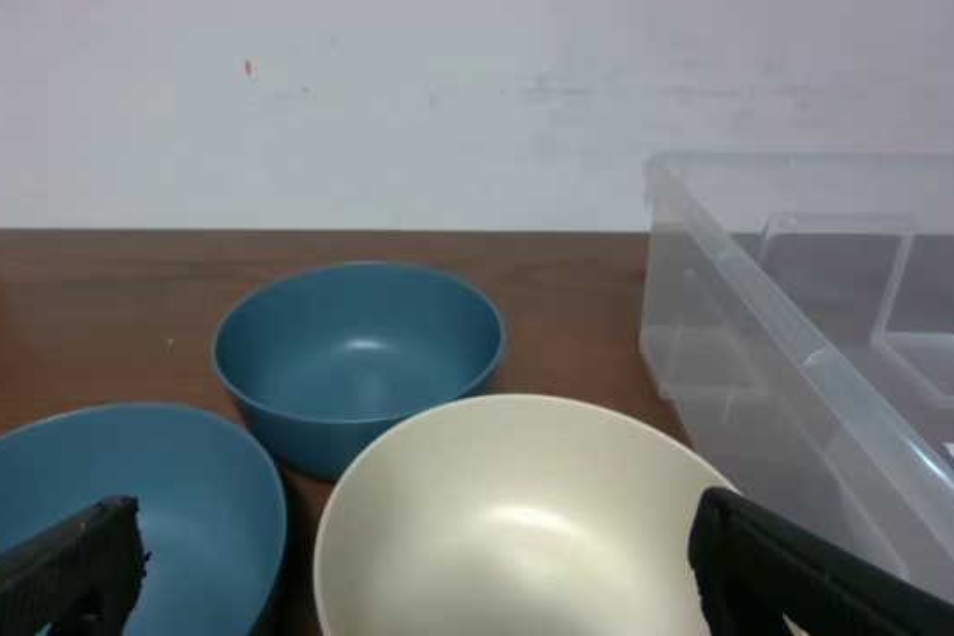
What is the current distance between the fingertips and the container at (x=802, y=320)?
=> about 17.8 centimetres
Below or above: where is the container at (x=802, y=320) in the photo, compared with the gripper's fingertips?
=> above
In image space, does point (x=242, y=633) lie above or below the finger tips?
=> below
